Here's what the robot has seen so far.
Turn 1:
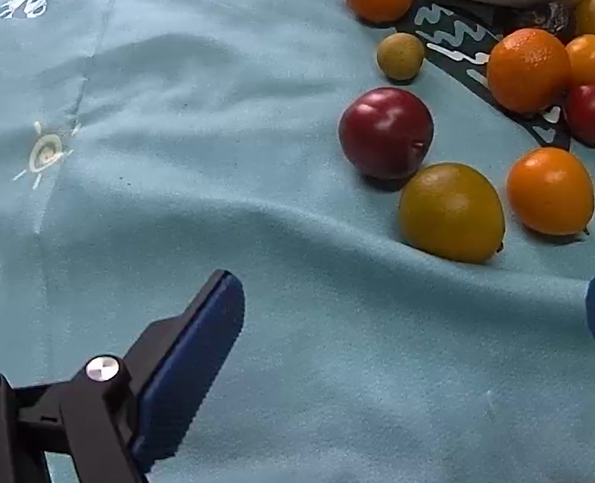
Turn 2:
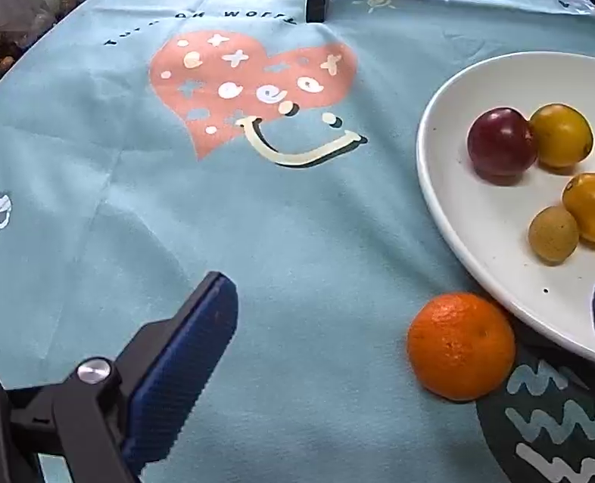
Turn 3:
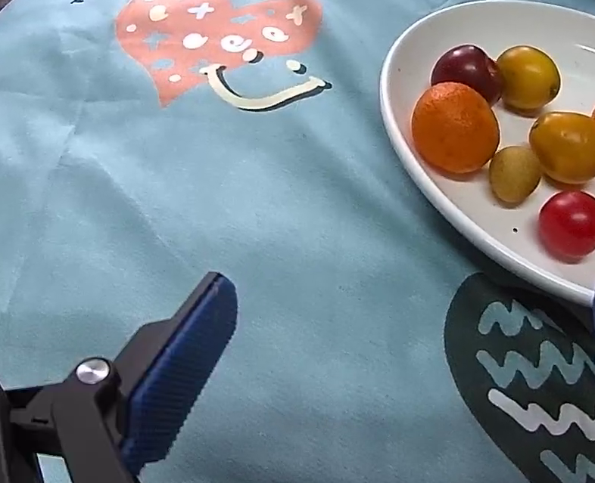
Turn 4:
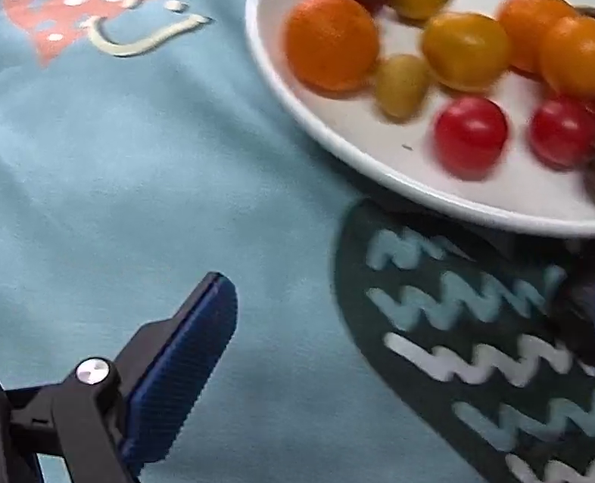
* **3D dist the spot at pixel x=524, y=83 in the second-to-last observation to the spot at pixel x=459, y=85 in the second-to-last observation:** 5.6 cm
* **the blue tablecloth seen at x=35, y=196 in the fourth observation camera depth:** 18.2 cm
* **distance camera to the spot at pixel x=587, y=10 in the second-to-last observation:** 34.2 cm
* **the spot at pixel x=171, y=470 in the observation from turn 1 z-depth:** 14.1 cm
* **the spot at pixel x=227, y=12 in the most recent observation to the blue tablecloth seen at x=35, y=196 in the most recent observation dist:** 14.6 cm
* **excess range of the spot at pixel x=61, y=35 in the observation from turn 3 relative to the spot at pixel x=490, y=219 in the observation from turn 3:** 8.9 cm
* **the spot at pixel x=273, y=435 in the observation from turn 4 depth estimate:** 13.9 cm
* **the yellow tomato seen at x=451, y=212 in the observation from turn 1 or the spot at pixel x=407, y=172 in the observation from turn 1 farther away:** The spot at pixel x=407, y=172 in the observation from turn 1
